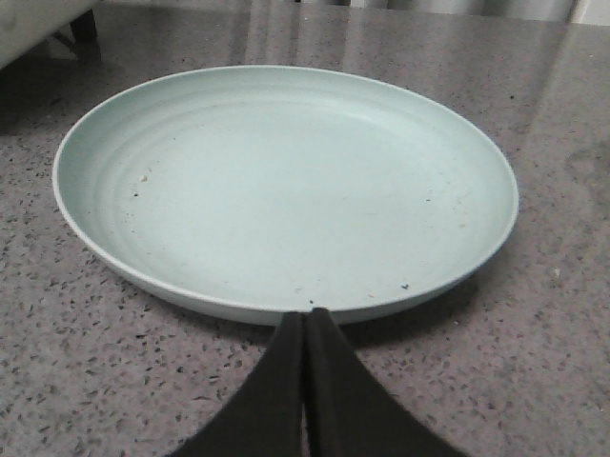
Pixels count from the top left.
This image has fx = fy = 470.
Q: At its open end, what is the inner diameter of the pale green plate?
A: 19 cm
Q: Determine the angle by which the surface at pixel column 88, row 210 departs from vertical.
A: 40 deg
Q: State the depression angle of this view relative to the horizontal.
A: 39 deg
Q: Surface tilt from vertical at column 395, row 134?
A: 56 deg
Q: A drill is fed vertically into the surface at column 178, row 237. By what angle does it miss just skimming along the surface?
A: 89 deg
